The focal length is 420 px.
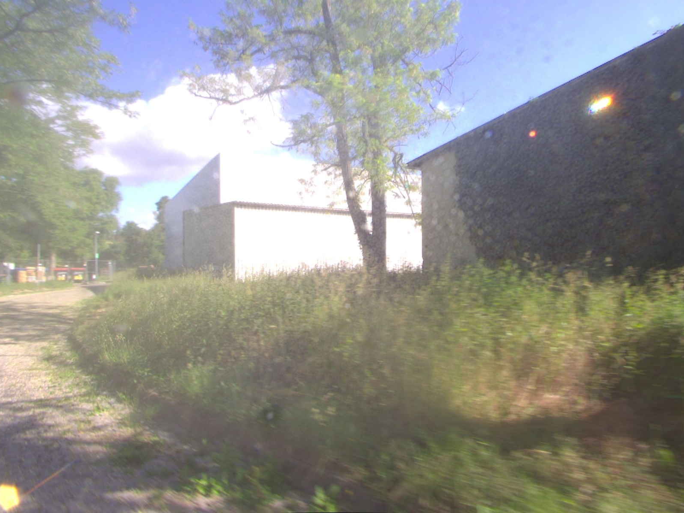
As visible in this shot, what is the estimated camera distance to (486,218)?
11.4 meters

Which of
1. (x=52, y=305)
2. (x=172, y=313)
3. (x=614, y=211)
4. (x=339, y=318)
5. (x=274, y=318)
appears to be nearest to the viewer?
(x=339, y=318)

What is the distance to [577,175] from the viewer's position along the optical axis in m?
9.18

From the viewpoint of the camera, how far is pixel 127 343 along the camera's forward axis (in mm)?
7016

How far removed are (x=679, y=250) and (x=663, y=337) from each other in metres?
4.68

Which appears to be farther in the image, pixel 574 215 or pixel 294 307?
pixel 574 215

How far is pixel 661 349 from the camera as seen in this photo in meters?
3.87

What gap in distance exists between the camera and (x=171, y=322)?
655cm

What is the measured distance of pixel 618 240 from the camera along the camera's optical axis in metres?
8.49

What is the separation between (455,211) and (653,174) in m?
5.20

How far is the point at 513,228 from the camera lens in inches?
418

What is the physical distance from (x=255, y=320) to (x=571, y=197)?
7.53m

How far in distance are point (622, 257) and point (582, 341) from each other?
17.8 feet

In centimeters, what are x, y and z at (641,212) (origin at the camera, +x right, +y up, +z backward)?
(567, 79, -809)

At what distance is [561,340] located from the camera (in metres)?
4.08

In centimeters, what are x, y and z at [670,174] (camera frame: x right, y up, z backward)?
(589, 142, -769)

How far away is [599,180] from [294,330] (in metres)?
7.28

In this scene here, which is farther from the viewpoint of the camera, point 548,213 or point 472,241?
point 472,241

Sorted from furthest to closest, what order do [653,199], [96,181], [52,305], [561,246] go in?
[96,181]
[52,305]
[561,246]
[653,199]

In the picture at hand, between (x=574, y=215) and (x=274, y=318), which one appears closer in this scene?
(x=274, y=318)

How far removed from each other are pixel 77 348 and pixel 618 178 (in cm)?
1139

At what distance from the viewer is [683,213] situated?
7.61 meters

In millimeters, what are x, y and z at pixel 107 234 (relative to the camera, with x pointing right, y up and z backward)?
(-43480, 3993, -76720)
